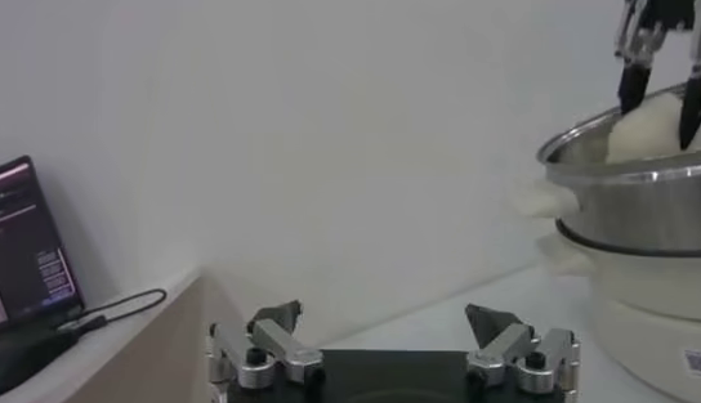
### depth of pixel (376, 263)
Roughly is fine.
roughly 68 centimeters

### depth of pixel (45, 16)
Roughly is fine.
roughly 64 centimeters

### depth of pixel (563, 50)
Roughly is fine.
roughly 61 centimeters

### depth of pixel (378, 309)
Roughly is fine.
roughly 69 centimeters

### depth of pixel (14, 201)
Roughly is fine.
roughly 66 centimeters

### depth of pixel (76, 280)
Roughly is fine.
roughly 67 centimeters

